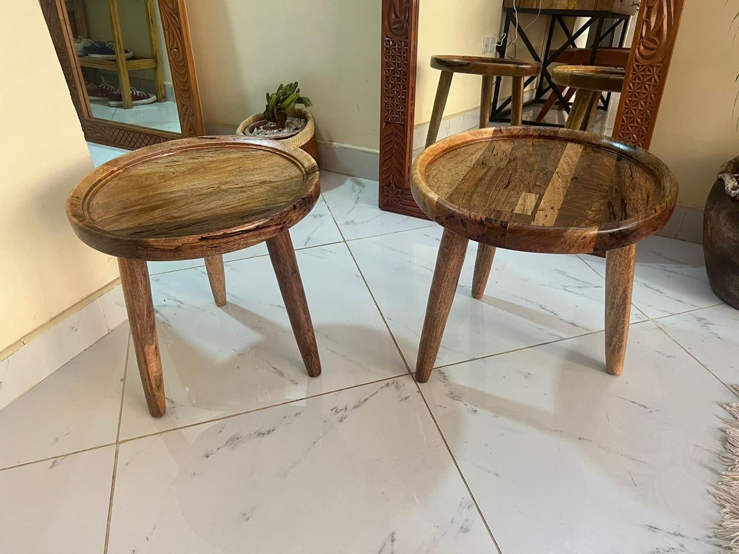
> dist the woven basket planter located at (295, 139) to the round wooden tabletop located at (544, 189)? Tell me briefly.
~0.92 m
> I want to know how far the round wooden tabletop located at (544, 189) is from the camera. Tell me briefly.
Somewhere near 0.98 m.
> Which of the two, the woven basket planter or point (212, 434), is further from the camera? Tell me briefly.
The woven basket planter.
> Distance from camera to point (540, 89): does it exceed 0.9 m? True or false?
True
